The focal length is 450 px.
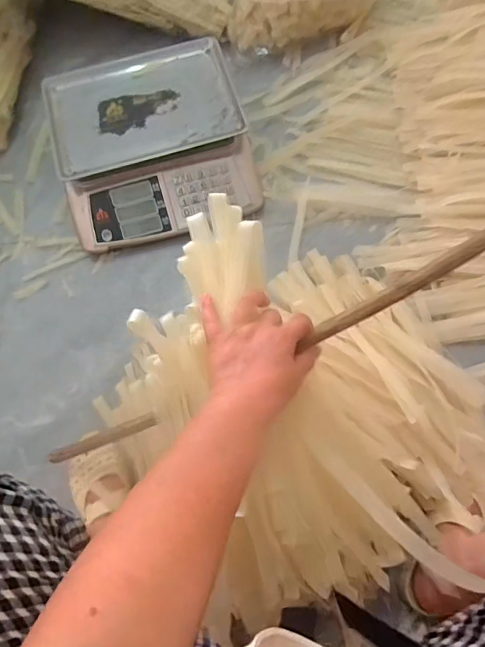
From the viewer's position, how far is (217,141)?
809mm

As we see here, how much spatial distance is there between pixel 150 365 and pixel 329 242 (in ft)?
1.53

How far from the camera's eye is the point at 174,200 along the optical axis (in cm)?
80.9

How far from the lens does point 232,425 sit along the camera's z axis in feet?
1.17

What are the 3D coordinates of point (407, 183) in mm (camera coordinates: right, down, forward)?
(308, -262, 843)

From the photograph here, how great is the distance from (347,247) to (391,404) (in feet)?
1.10

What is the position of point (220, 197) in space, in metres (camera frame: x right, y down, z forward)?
(-0.023, -0.133, 0.478)

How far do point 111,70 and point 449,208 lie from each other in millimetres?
674

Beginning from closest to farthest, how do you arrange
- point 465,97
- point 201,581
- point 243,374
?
point 201,581 < point 243,374 < point 465,97

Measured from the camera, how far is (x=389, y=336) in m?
0.67

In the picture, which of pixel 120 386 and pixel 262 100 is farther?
pixel 262 100

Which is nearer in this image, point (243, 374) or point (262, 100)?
point (243, 374)

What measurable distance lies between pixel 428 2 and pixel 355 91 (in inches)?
11.73

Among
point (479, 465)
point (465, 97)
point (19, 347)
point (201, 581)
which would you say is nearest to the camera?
point (201, 581)

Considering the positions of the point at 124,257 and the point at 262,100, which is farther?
the point at 262,100

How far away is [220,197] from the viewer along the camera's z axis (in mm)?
478

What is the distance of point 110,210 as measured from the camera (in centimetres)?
80.2

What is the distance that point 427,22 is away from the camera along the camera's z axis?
960 millimetres

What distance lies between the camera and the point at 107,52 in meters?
1.05

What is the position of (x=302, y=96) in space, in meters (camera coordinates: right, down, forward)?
(0.125, -0.468, 0.930)

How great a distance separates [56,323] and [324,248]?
0.50 metres

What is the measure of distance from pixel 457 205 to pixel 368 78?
1.198 feet

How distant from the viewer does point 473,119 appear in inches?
32.83
